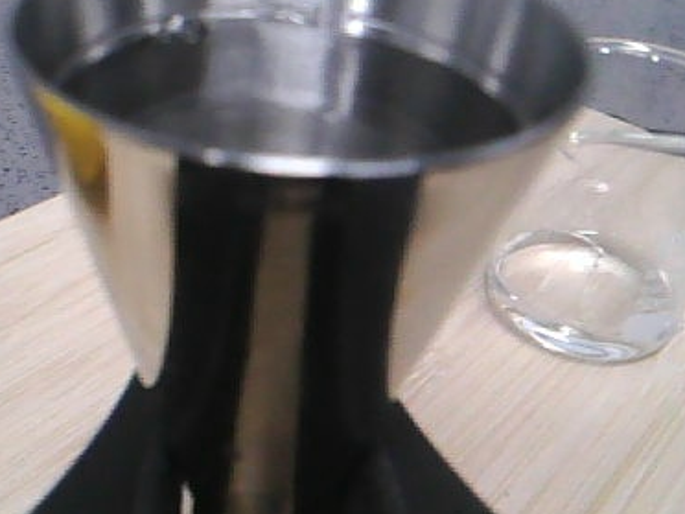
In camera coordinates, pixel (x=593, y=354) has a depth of 22.1 cm.
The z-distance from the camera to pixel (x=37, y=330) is 20.8 cm.
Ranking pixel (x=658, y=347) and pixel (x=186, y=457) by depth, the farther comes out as pixel (x=658, y=347).
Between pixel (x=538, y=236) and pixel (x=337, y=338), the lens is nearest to pixel (x=337, y=338).
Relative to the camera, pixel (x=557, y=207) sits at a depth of 27.1 cm.
